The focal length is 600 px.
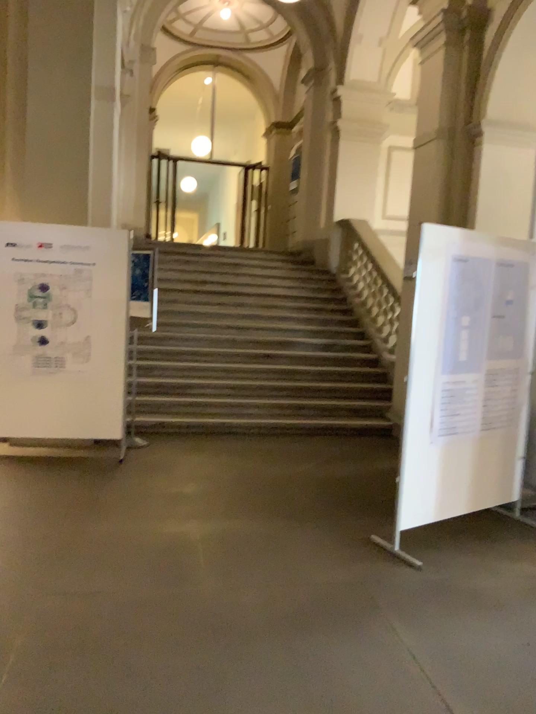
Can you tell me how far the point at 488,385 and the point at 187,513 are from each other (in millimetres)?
2139

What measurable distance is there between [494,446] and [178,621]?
240cm

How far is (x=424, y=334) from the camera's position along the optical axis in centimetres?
347

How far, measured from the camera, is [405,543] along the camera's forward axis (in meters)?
3.64

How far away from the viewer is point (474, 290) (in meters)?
3.67

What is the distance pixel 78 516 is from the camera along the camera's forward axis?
380cm

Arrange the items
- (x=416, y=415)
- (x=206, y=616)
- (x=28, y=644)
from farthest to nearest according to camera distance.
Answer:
(x=416, y=415)
(x=206, y=616)
(x=28, y=644)

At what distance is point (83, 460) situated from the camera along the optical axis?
4.97 m

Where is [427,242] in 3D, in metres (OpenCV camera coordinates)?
(0.94, -0.67, 3.55)

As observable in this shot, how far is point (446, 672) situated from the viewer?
8.00ft

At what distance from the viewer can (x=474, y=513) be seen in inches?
166

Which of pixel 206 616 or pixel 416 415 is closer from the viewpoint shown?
pixel 206 616

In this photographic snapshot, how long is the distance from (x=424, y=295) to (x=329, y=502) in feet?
5.57

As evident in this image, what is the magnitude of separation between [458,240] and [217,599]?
2409 mm

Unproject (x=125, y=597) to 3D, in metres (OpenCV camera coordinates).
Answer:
(-0.68, 1.16, 2.86)

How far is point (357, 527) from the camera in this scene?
3.87 metres

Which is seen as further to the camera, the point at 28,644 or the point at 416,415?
the point at 416,415

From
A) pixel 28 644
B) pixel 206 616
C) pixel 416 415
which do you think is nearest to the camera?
pixel 28 644

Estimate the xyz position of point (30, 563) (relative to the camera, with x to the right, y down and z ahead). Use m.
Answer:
(-1.25, 1.10, 3.14)

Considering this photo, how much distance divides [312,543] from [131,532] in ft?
3.58

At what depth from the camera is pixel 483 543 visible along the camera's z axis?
12.3ft

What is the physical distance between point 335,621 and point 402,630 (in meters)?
0.30
